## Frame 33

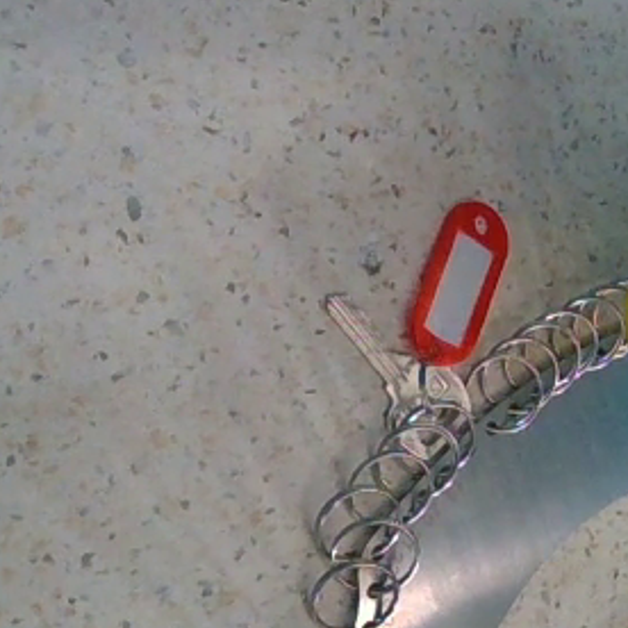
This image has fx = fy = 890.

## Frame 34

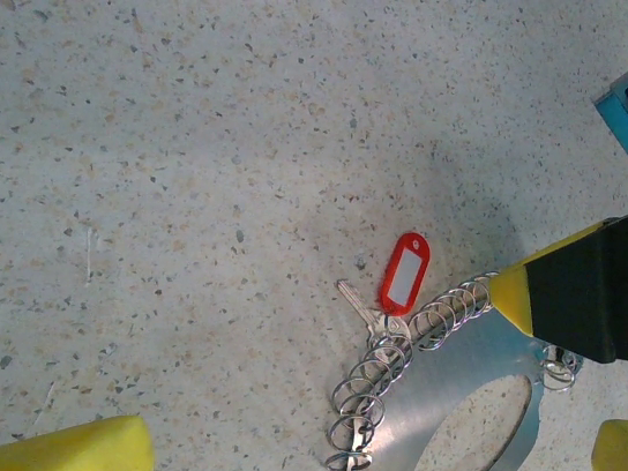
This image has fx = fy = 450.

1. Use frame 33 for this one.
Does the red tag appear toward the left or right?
right
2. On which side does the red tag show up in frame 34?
right
